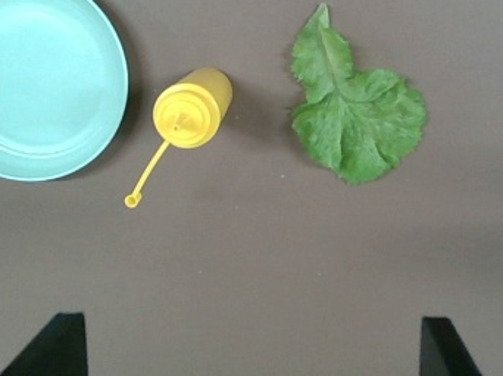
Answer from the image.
For the TCP to aim directly at the bottle at x=191, y=110, the required in-plane correction is 0.06 m to the left and 0.04 m up.
Moving straight along its axis, the tool tip reaches the level of the leaf at x=355, y=103 after 0.38 m.
In the tool frame, the up-or-down offset from the tool line to the leaf at x=355, y=103 is 0.03 m up.
